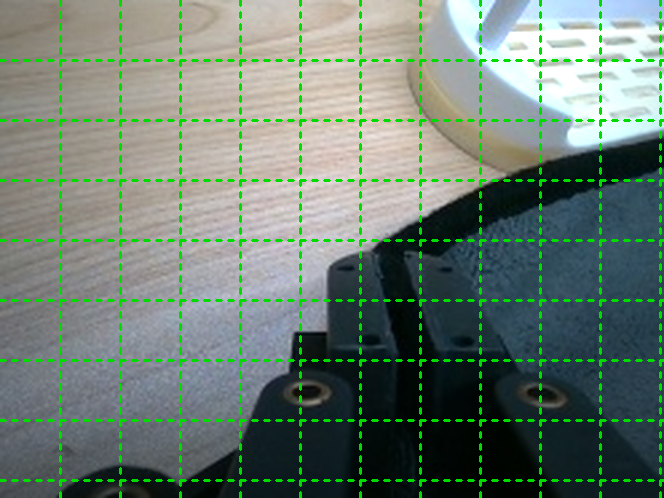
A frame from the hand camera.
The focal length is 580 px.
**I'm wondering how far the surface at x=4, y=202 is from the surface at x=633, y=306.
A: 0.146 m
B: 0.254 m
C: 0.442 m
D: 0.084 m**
A: 0.146 m

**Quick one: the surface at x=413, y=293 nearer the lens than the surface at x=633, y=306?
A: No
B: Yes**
B: Yes

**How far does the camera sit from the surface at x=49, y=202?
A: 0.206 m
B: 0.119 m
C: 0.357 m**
B: 0.119 m

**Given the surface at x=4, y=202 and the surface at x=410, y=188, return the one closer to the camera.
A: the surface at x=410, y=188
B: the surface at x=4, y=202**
B: the surface at x=4, y=202

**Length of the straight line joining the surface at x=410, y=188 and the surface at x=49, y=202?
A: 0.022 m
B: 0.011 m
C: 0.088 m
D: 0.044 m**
C: 0.088 m

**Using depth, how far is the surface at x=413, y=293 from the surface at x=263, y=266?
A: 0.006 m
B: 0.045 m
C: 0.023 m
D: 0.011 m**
B: 0.045 m

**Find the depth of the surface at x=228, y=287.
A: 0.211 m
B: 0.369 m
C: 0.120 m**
C: 0.120 m

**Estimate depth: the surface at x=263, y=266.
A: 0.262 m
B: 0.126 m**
B: 0.126 m

